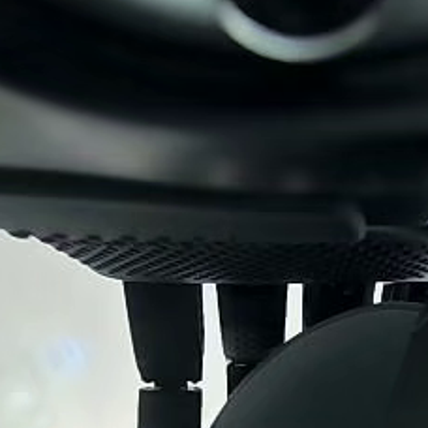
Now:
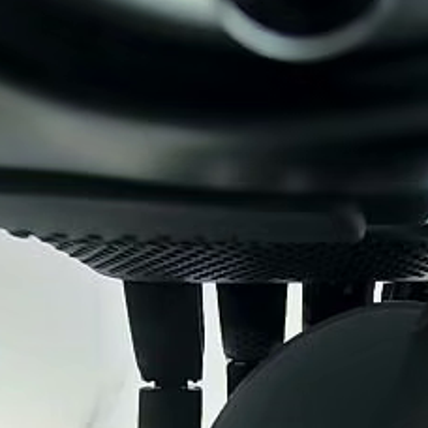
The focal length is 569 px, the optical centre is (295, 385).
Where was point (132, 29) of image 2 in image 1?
on the gripper
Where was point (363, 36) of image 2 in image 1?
on the gripper
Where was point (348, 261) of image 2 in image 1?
on the gripper
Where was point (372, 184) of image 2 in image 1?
on the gripper
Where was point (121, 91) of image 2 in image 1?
on the gripper
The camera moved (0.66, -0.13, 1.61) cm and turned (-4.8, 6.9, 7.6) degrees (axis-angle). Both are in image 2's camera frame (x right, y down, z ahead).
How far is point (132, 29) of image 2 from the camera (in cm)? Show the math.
Same point in image 1: it moves with the camera, so can't triangulate
Estimated depth ~ 5.8 cm
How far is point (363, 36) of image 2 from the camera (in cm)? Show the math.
Same point in image 1: it moves with the camera, so can't triangulate
Estimated depth ~ 5.5 cm
